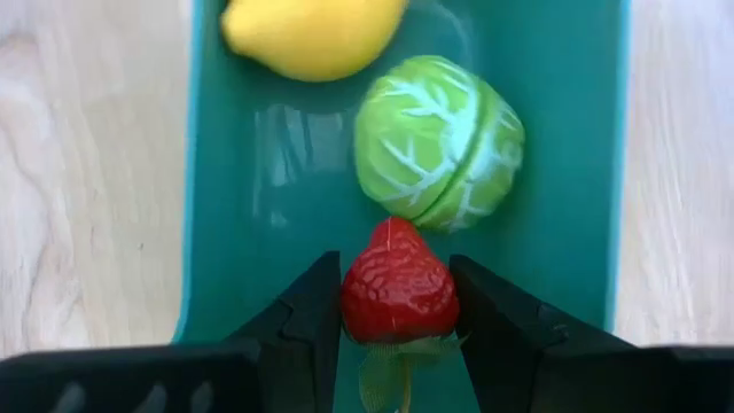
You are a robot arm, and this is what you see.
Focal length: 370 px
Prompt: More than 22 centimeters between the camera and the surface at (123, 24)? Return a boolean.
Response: False

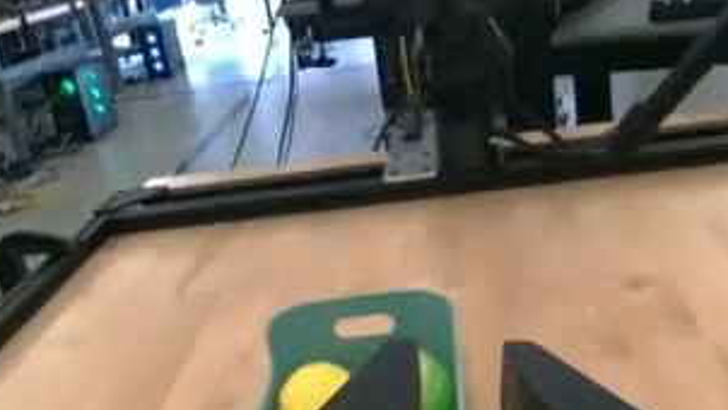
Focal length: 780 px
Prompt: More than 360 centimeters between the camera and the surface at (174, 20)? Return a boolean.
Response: True

